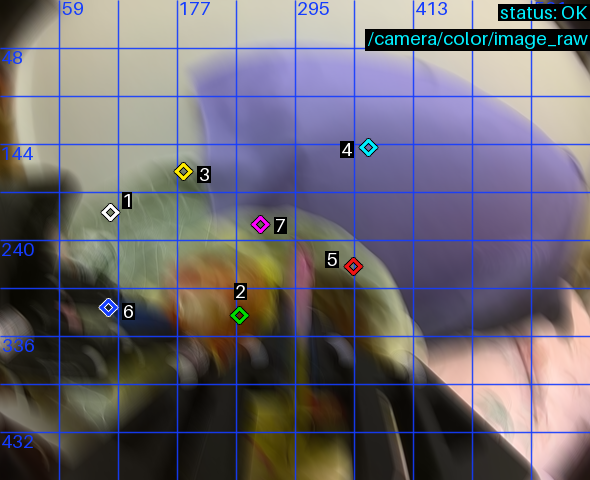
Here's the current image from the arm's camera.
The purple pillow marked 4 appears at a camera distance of 22.8 centimetres.
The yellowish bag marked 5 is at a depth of 13.4 centimetres.
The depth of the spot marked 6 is 12.1 centimetres.
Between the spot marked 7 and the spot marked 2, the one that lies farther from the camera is the spot marked 7.
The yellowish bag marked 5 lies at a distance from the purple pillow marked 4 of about 16.3 centimetres.
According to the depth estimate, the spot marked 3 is 30.6 centimetres from the camera.
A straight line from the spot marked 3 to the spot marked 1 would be 25.6 centimetres long.
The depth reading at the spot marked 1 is 38.0 centimetres.
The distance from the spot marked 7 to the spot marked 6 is 14.9 centimetres.
